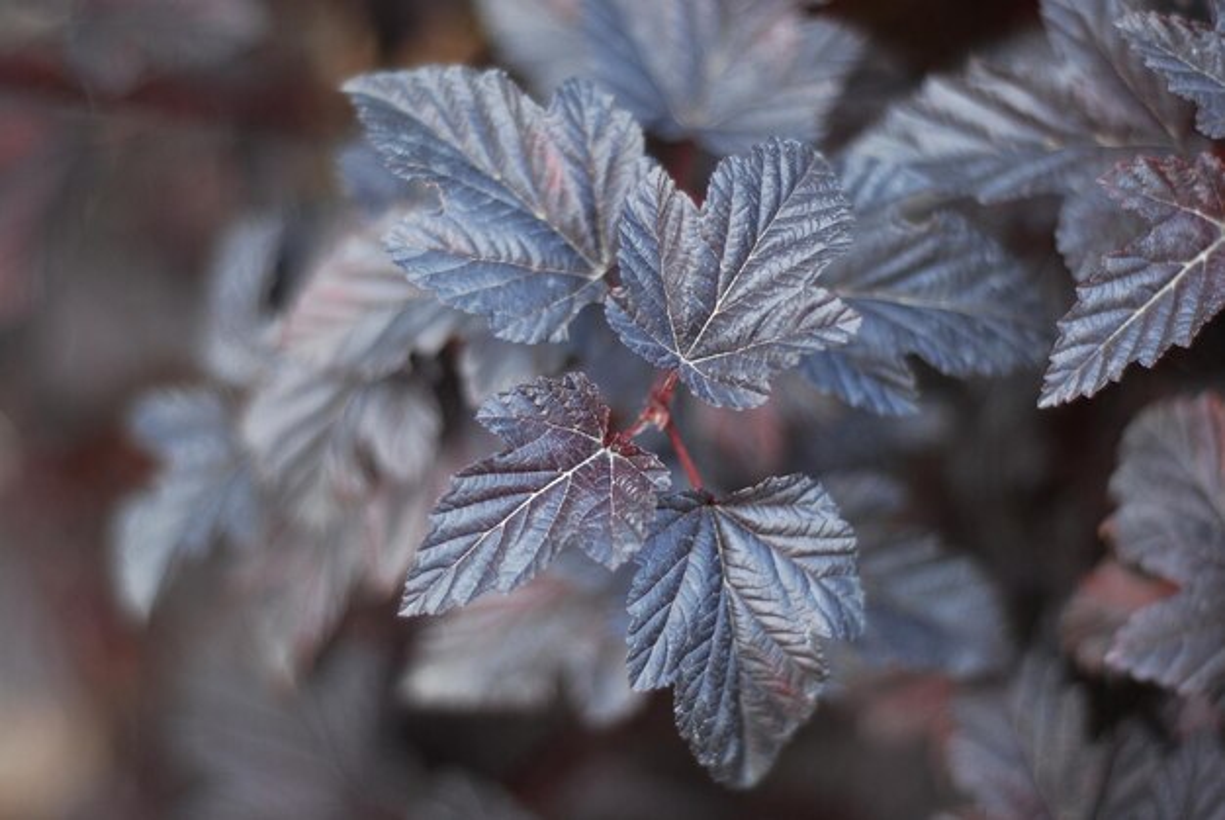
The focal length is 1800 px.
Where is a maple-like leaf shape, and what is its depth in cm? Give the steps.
Location: (742, 617)
Edge pixels: (715, 774), (770, 480)
Span in pixels = sqrt((770 - 715)^2 + (774 - 480)^2) = 299 px
True span ≈ 4.9 cm
Distance from the camera = focal length * true span / span in pixels = 1800 * 4.9 / 299 = 29.5 cm
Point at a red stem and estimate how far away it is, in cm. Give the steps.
Location: (664, 423)
Edge pixels: (652, 388), (693, 488)
Span in pixels = sqrt((693 - 652)^2 + (488 - 388)^2) = 108 px
True span ≈ 1.8 cm
Distance from the camera = focal length * true span / span in pixels = 1800 * 1.8 / 108 = 30.0 cm
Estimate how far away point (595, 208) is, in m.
0.313
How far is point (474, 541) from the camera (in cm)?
28.5
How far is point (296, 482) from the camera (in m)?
0.381
